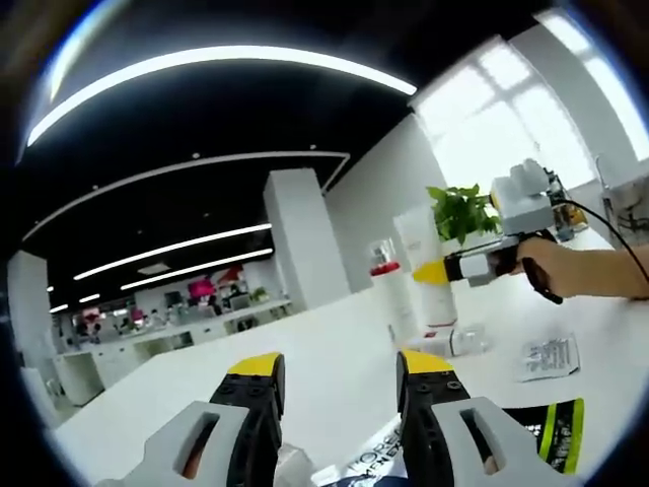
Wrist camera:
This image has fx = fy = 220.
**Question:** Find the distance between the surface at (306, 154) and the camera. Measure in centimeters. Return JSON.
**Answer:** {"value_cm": 273.5}

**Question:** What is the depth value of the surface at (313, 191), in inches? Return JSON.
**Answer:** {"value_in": 124.0}

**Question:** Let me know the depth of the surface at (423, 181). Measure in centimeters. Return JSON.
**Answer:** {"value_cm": 226.6}

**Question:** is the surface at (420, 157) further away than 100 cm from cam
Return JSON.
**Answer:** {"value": true}

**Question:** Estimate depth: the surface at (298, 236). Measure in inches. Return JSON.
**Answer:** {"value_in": 114.6}

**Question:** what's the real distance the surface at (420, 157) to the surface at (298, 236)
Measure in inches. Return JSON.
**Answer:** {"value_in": 74.3}

